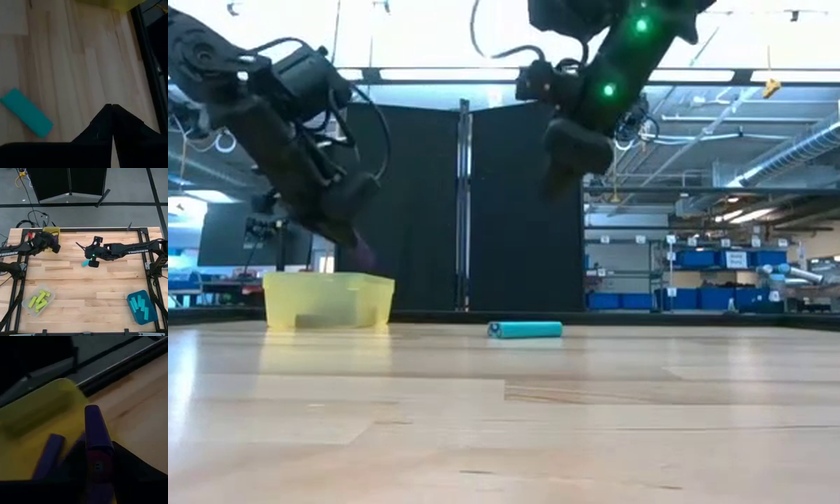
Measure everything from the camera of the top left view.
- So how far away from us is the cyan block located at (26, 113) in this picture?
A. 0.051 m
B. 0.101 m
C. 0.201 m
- C
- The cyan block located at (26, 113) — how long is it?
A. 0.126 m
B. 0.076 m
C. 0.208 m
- B
